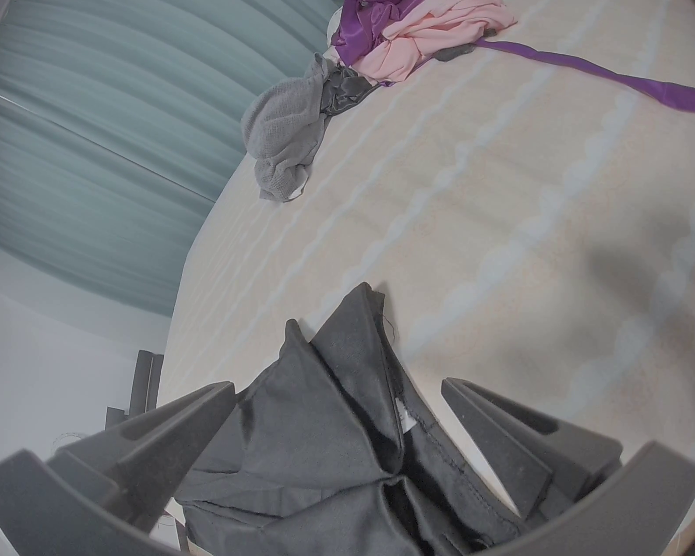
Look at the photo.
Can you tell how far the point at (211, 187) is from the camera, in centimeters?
136.1 centimeters
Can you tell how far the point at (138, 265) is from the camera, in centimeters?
155.1 centimeters
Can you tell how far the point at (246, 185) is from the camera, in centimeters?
63.6 centimeters
